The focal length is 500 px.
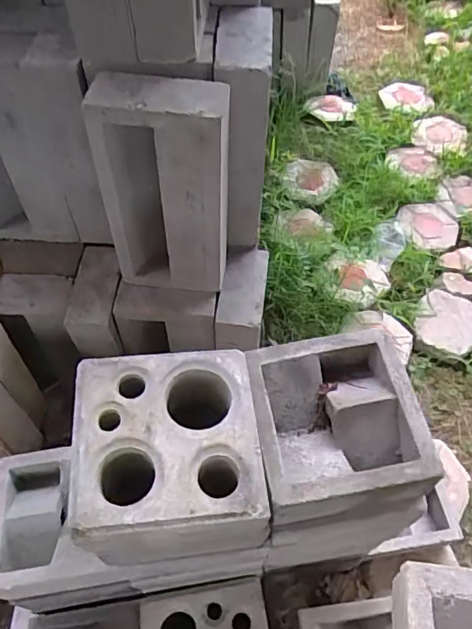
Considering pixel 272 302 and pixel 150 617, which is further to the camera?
pixel 272 302

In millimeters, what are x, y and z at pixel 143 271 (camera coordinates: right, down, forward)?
(-178, -83, 959)

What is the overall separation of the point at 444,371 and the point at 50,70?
1133mm

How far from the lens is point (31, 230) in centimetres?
103.0

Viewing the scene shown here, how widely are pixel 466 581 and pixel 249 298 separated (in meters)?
0.643

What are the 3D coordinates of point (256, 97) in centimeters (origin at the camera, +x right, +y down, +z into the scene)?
(3.2, -34.8, 79.9)

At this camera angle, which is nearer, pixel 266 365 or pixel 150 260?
pixel 266 365

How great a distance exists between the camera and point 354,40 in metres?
2.035

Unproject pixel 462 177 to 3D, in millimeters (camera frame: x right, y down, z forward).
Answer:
(744, -450, 1637)

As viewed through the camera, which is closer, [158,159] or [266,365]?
[266,365]

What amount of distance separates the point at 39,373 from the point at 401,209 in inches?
45.29

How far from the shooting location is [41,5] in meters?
0.836

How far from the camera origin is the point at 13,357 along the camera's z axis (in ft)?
3.434

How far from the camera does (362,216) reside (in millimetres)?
1515

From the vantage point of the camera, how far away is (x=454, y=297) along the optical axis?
1418mm

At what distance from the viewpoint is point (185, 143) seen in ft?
2.358

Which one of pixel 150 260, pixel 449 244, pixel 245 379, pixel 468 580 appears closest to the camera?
pixel 468 580

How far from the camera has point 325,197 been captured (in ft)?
5.047

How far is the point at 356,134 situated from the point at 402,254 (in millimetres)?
494

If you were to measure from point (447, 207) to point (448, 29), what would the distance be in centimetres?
98.9

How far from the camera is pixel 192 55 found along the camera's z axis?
0.715 meters

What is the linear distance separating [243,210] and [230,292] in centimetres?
17.0

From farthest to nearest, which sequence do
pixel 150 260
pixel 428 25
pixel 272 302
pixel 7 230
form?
pixel 428 25 > pixel 272 302 > pixel 7 230 > pixel 150 260
